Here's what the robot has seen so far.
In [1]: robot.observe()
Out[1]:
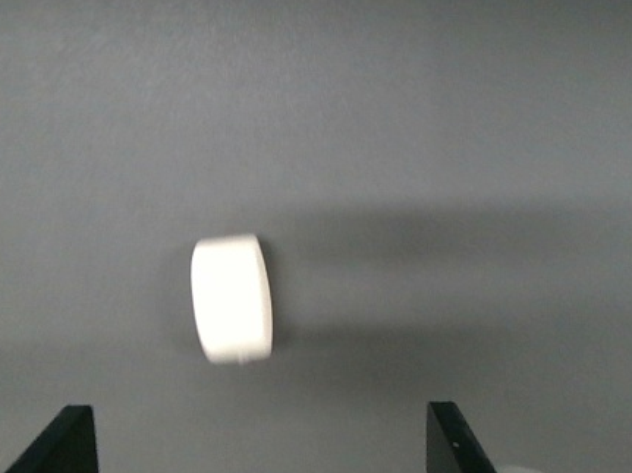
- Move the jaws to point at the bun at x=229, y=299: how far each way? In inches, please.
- 1.0 inches left, then 0.6 inches up.
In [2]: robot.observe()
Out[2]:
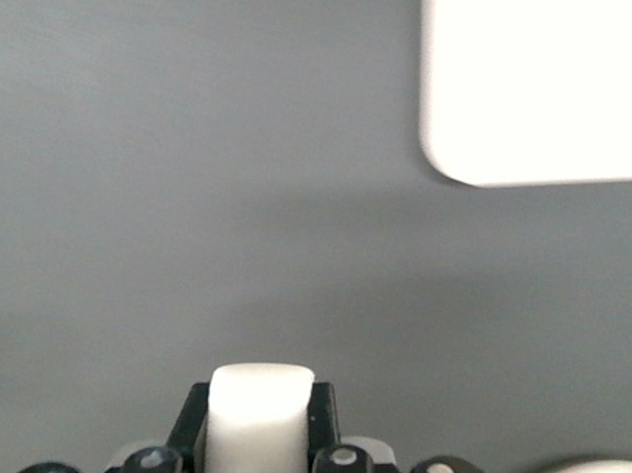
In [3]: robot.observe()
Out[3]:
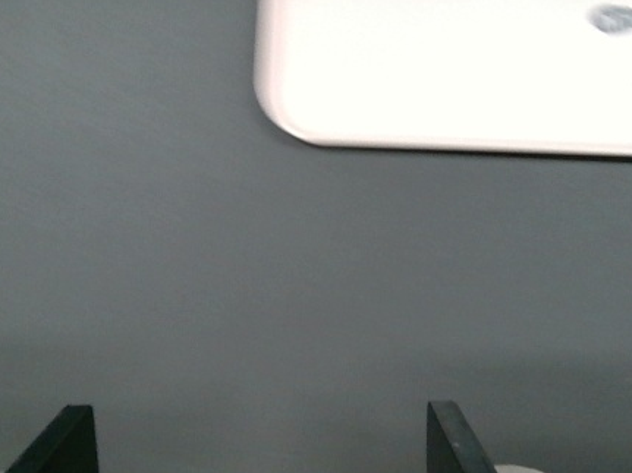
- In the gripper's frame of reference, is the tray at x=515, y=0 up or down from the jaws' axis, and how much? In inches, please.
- 7.0 inches up.
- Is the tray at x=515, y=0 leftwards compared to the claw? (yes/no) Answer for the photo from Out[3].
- No.
